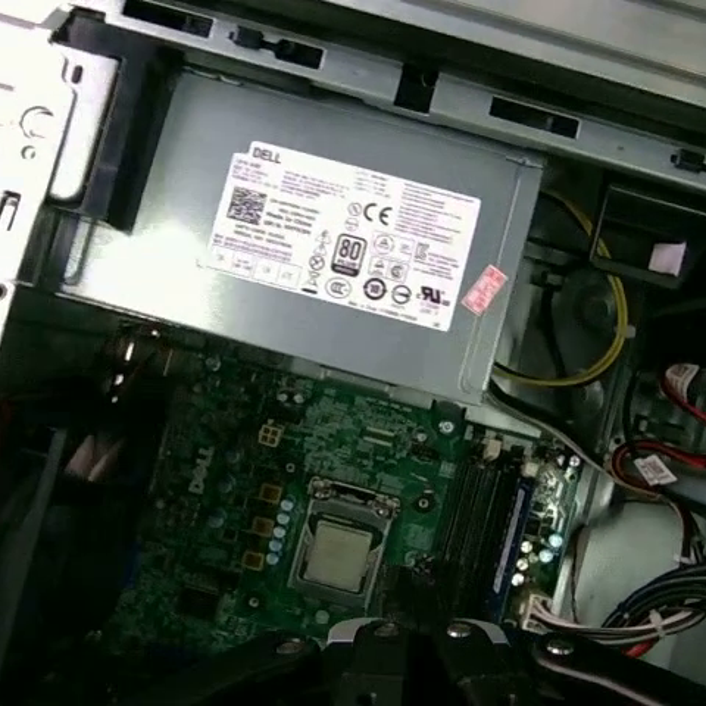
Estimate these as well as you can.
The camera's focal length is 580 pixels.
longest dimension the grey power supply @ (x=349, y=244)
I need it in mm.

112

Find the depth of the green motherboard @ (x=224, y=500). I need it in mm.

307

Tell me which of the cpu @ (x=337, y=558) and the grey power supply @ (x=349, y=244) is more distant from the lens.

cpu

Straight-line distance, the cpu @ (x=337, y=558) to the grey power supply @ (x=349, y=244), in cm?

18.8

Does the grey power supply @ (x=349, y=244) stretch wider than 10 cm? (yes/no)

no

